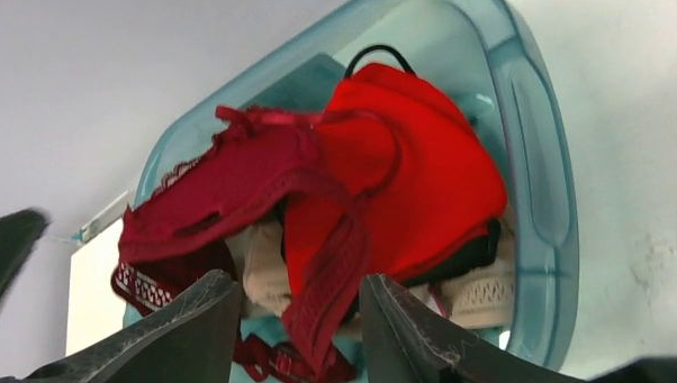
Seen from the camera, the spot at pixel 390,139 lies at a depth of 274mm.
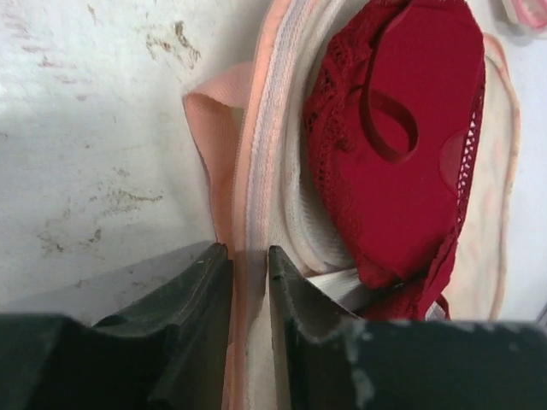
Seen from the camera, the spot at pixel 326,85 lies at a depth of 134mm.
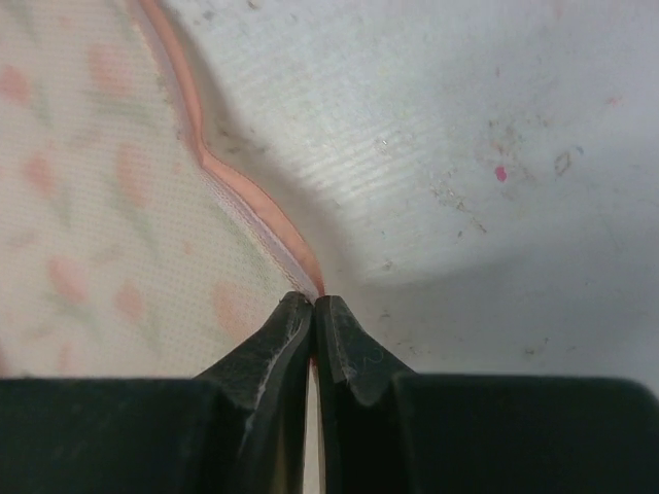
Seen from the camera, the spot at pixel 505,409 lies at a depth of 32mm.
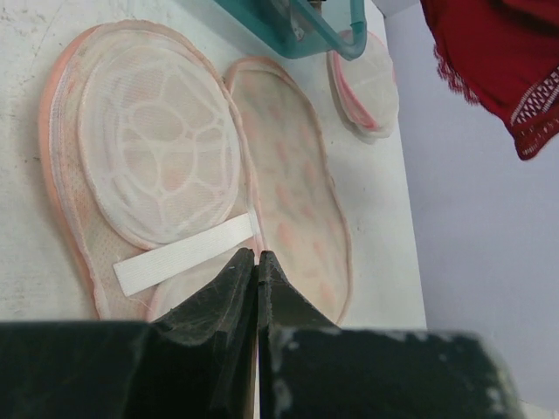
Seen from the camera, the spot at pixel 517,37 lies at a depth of 237mm.
